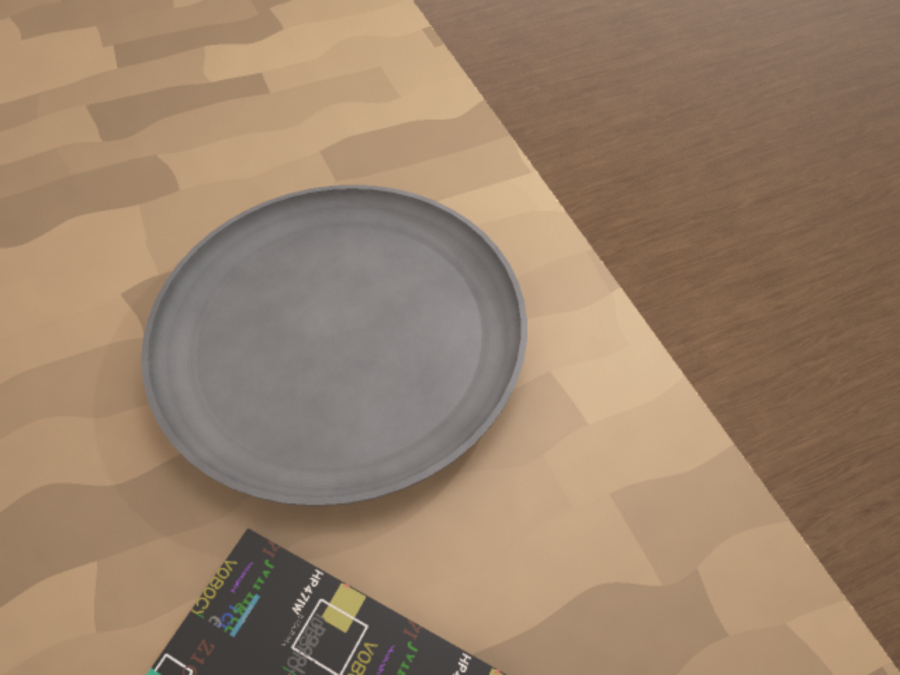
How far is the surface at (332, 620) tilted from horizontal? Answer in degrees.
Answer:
0
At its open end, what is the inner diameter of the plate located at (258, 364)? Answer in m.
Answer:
0.27
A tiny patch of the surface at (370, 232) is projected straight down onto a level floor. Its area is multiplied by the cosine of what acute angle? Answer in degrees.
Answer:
3
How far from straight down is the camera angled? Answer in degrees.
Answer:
33
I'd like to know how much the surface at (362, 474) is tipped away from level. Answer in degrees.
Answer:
18
